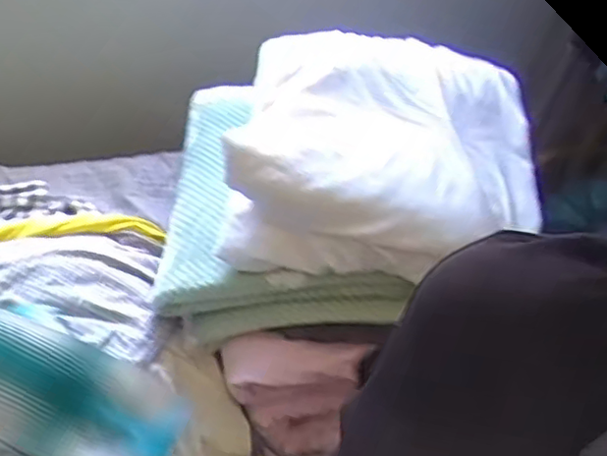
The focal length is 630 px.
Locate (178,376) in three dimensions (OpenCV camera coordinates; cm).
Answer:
(-18.4, 21.9, 93.4)

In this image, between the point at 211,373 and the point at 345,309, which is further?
the point at 211,373

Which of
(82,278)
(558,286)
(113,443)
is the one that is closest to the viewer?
(558,286)

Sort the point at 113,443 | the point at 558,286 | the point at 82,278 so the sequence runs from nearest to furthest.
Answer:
the point at 558,286, the point at 113,443, the point at 82,278

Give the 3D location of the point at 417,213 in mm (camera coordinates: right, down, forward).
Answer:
(149, -19, 825)

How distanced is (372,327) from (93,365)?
0.383m

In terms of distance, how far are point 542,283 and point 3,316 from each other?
673 mm

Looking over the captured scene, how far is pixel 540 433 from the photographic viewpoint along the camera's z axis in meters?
0.349

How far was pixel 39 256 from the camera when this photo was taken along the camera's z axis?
93.8cm

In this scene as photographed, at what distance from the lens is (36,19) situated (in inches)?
55.15

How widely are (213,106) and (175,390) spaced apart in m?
0.466

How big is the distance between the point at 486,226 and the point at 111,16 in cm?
98.8

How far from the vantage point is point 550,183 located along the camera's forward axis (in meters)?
1.538

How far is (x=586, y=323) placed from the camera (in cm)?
32.9

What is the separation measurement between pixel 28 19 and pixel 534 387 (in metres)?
1.377

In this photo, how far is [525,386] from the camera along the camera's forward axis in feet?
1.119

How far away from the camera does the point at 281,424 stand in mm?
974

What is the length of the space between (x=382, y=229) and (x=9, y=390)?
1.695ft

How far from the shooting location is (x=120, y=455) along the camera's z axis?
85.4 cm

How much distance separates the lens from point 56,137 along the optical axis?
5.905ft

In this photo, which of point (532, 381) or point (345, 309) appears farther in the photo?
point (345, 309)

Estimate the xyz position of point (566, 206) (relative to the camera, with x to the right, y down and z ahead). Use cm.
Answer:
(53.5, -4.3, 129.4)
